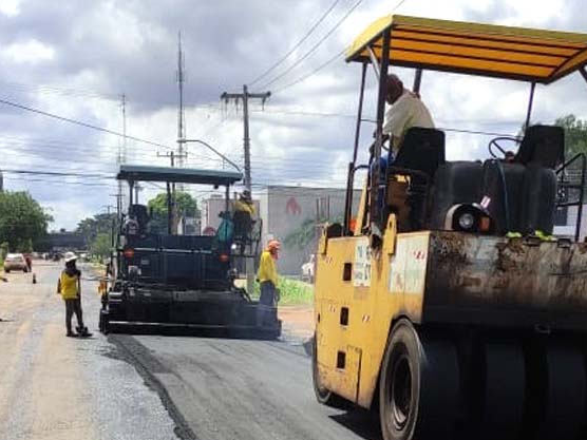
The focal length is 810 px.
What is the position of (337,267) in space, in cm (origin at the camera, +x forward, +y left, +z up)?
(749, -41, -44)

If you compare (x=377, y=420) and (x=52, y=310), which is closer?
(x=377, y=420)

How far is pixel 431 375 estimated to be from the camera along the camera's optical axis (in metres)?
5.39

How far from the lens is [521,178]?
633 cm

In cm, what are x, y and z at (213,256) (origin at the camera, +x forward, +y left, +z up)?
(1522, 151, -70)

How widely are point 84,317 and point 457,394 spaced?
15.5 m

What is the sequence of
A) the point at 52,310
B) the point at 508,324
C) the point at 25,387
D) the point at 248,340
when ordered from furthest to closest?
1. the point at 52,310
2. the point at 248,340
3. the point at 25,387
4. the point at 508,324

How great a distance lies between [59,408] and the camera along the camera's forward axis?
7.41 m

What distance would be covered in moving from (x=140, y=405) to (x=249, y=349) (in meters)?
5.17

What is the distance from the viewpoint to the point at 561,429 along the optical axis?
5616 mm

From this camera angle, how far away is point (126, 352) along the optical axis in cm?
1163

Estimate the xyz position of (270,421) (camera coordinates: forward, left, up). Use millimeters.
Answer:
(7006, 198, -1761)

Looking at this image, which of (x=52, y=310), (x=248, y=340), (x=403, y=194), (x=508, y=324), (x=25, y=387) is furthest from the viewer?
(x=52, y=310)

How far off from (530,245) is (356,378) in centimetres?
201

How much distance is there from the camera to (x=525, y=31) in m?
6.44

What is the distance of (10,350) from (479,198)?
328 inches

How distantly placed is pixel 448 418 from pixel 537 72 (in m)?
3.86

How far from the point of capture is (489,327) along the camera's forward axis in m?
5.59

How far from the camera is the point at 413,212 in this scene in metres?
6.57

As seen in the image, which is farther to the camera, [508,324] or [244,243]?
[244,243]

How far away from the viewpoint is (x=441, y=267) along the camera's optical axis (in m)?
5.30

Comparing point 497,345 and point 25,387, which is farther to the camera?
point 25,387

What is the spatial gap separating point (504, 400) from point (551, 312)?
0.67 metres
